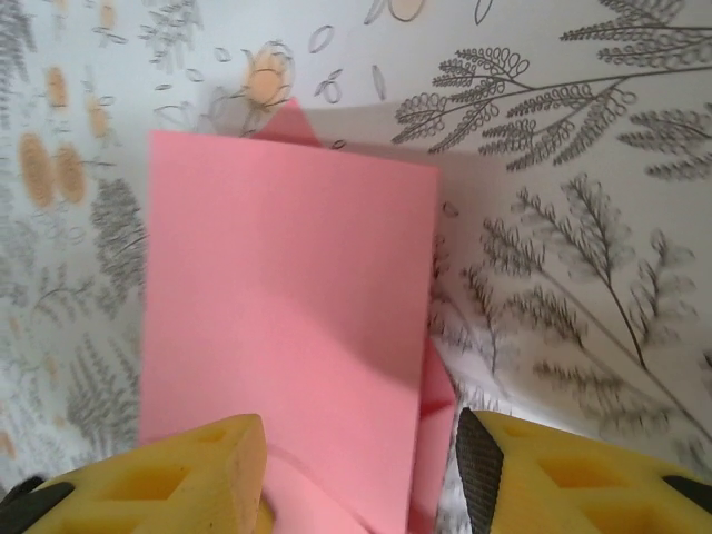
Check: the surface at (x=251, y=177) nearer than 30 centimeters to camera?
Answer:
Yes.
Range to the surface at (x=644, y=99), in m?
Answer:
0.077 meters.
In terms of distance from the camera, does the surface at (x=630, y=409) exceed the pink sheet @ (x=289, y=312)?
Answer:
No.
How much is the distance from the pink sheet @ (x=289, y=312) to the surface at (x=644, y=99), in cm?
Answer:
That's roughly 10.4 centimeters.
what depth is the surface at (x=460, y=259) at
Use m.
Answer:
0.104 meters.
